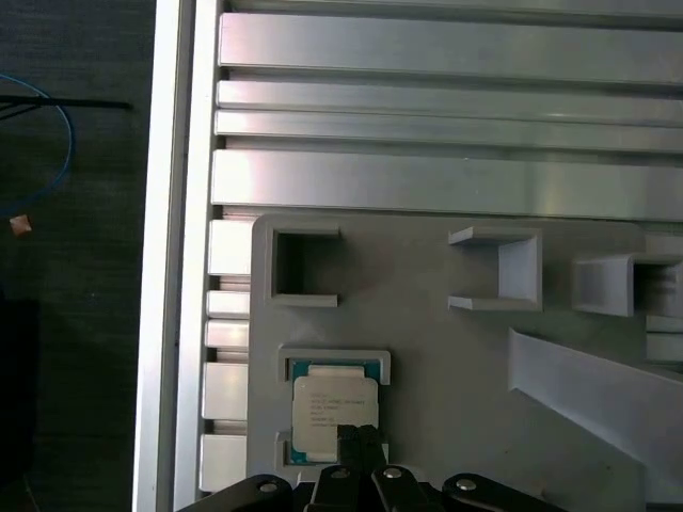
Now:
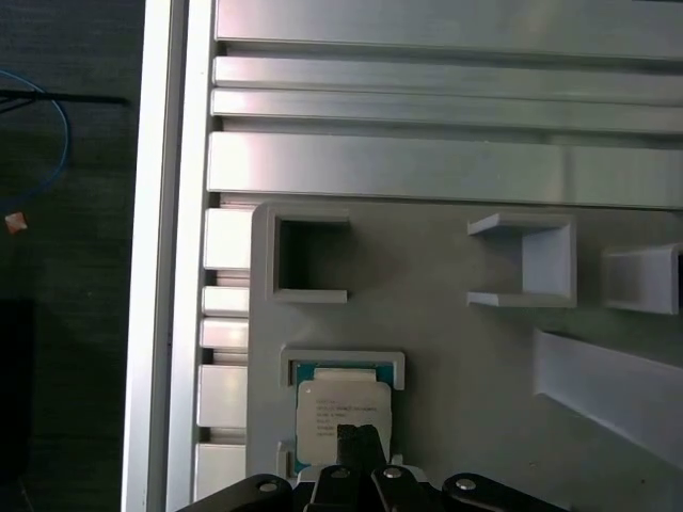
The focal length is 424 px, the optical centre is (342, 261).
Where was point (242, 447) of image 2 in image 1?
[243, 438]
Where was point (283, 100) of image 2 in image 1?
[282, 121]
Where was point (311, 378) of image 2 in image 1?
[305, 374]
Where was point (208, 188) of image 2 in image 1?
[212, 201]
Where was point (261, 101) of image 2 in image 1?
[262, 122]
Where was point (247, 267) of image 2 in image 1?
[247, 273]
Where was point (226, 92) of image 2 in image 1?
[229, 113]
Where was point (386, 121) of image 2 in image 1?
[375, 139]
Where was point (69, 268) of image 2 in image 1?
[73, 269]
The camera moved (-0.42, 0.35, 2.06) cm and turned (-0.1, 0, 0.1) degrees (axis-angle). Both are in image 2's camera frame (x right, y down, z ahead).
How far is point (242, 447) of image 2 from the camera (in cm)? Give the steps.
Match in image 1: (243, 438)
Lens distortion: small
With the camera's turn undone = (243, 438) rotated by (0.1, 0, -0.1) degrees = (243, 437)
Disparity in y = 437 − 447 = -10 px
Pixels from centre = 437 − 261 = 176 px
Depth = (focal length × move down − pixels from centre × move ahead) / disparity = (424 × 0.35 − 176 × 2.06) / (-10) = (148.4 − 362.56) / (-10) = -214.16 / (-10) = 21.4 cm
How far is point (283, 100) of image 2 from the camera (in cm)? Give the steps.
Match in image 1: (282, 121)
Lens distortion: small
With the camera's turn undone = (282, 121) rotated by (0.1, 0, -0.1) degrees = (282, 120)
Disparity in y = 120 − 100 = 20 px
Pixels from centre = 120 − 261 = -141 px
Depth = (focal length × move down − pixels from centre × move ahead) / disparity = (424 × 0.35 − (-141) × 2.06) / 20 = (148.4 − (-290.46)) / 20 = 438.86 / 20 = 21.9 cm
